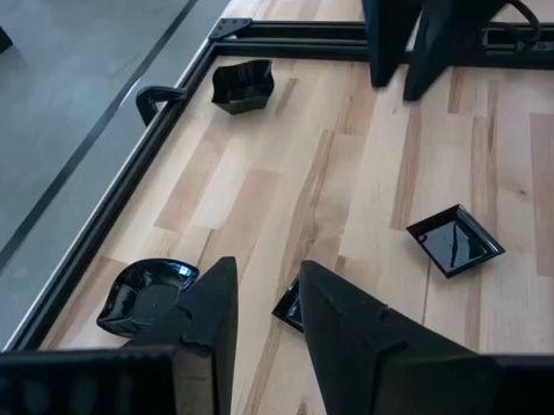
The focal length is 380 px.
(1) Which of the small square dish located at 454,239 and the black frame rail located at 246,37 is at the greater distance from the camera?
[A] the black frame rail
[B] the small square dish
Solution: A
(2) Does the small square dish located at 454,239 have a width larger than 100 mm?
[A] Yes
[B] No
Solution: B
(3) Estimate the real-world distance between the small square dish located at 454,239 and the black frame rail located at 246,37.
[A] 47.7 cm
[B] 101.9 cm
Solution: A
